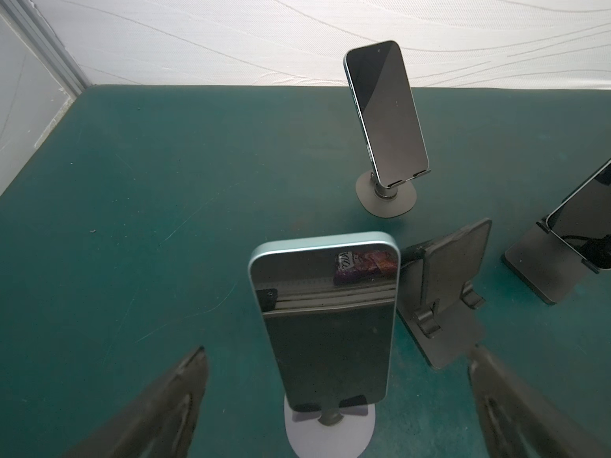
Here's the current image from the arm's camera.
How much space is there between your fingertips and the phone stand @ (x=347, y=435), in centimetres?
about 19.2 cm

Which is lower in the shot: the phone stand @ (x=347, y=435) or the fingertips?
the phone stand @ (x=347, y=435)

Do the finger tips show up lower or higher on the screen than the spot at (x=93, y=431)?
higher

